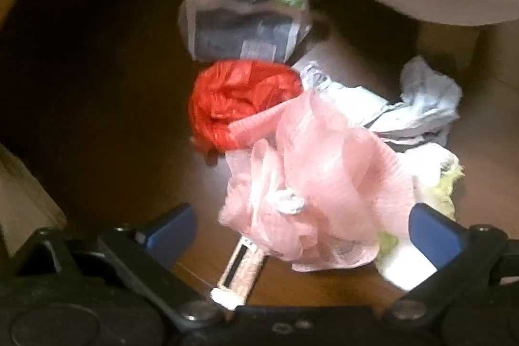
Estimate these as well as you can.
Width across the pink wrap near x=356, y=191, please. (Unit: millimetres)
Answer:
97 mm wide.
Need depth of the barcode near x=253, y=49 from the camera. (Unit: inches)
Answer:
It's 12.5 in away.
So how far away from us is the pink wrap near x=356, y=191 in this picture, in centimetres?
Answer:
The pink wrap near x=356, y=191 sits about 20.4 cm away.
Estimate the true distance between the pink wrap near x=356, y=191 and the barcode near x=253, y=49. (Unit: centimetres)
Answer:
That's roughly 17.7 cm.
